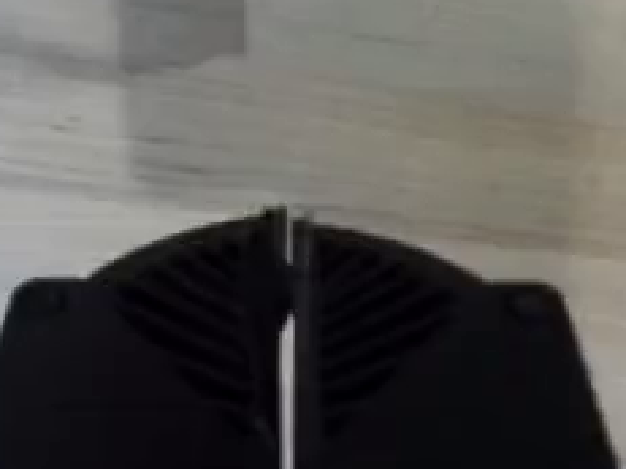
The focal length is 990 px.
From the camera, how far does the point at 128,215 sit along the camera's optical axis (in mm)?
277

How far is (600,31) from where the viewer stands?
26.1 centimetres

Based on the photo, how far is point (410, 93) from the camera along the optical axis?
10.42 inches

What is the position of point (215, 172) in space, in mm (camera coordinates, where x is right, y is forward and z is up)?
(-27, 272, 17)

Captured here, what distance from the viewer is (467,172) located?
0.925 ft

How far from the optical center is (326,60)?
0.256 metres

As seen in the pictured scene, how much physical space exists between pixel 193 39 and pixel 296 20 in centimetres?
2.7

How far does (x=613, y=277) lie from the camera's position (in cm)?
31.2

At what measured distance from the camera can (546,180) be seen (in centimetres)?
28.7

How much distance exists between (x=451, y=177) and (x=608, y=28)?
0.058m

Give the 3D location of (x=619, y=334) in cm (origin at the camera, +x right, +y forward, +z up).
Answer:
(9.8, 32.6, -3.2)

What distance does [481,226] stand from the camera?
11.58 inches

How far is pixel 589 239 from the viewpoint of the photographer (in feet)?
0.991

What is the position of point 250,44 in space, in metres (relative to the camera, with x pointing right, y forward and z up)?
(-0.016, 0.251, 0.049)

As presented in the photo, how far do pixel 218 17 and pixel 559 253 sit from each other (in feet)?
0.422
